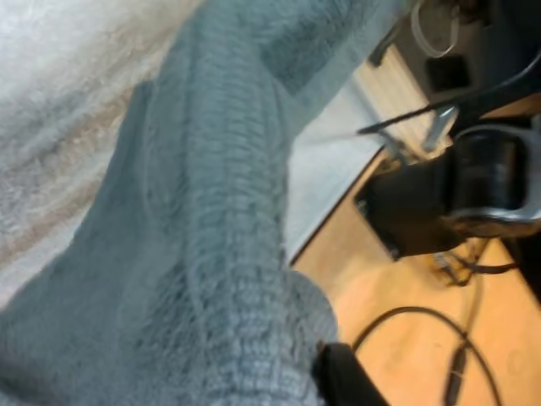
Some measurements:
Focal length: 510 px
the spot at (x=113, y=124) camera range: 15.4 inches.
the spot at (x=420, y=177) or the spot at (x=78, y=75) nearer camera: The spot at (x=78, y=75).
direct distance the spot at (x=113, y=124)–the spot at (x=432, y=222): 11.4 inches.
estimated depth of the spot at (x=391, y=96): 22.1 inches.
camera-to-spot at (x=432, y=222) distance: 18.8 inches.
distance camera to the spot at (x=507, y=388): 25.8 inches.
